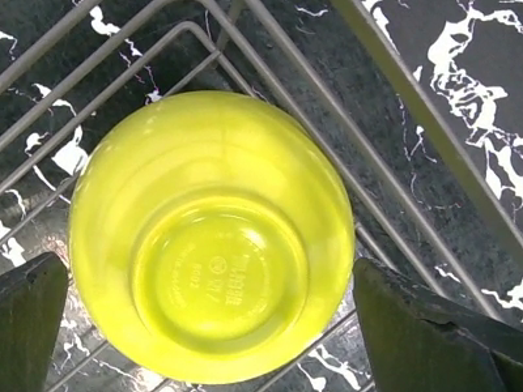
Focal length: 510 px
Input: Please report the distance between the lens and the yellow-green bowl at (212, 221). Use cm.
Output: 14.5
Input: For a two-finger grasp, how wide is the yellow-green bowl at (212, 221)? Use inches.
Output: 3.7
